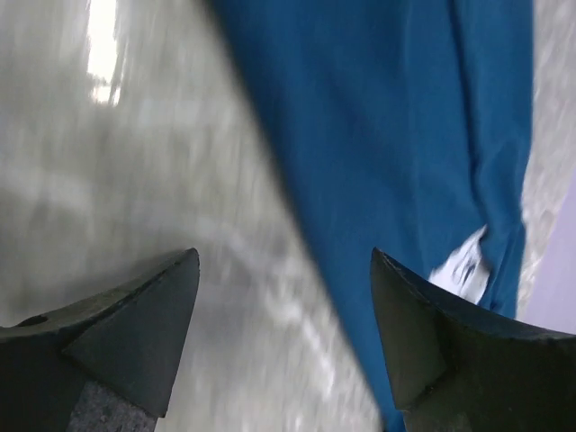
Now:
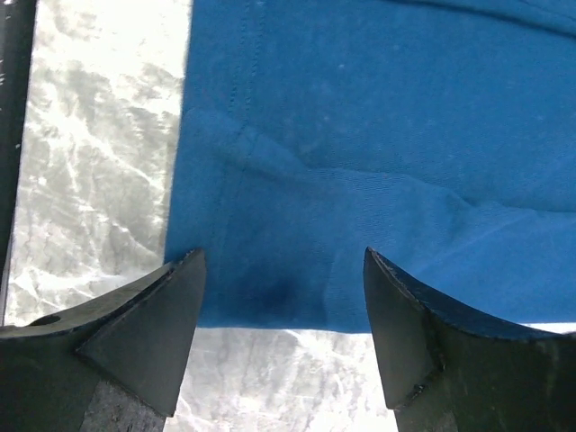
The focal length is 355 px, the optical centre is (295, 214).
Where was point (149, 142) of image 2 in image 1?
out of view
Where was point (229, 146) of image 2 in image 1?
out of view
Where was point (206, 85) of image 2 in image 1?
out of view
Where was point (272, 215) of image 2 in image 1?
out of view
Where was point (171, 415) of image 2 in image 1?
on the gripper
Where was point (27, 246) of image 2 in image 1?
out of view
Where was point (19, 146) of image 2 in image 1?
out of view
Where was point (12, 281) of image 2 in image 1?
out of view
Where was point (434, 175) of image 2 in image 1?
out of view
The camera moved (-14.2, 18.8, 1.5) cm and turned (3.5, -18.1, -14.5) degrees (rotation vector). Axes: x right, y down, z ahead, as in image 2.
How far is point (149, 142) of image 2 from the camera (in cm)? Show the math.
Match in image 1: out of view, so can't triangulate
Depth ≈ 14.1 cm
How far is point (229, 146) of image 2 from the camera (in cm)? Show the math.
Match in image 1: out of view, so can't triangulate
Depth ≈ 14.6 cm
